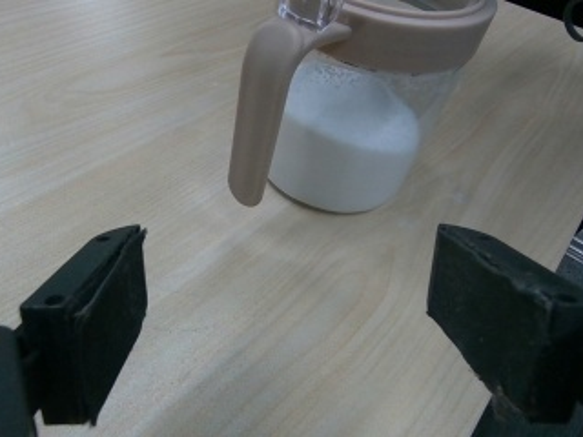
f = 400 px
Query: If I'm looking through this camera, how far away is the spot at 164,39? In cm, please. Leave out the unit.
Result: 28.1
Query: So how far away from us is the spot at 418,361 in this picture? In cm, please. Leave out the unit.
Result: 15.4
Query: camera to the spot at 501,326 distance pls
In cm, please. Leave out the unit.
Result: 7.8
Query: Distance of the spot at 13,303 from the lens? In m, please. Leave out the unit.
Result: 0.139
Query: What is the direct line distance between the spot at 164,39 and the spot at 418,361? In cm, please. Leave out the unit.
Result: 26.5
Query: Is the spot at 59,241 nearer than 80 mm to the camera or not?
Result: No
